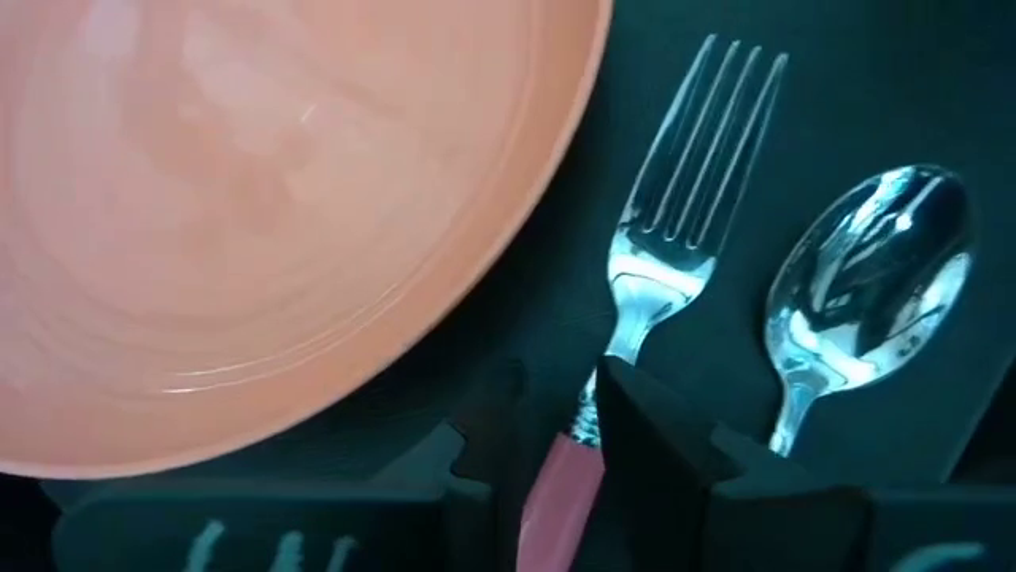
1. Okay, and how long is the spoon?
a) 0.10m b) 0.27m c) 0.06m d) 0.17m
c
2. What's the z-distance of the fork from the camera?
a) 0.04m b) 0.02m c) 0.14m d) 0.07m
c
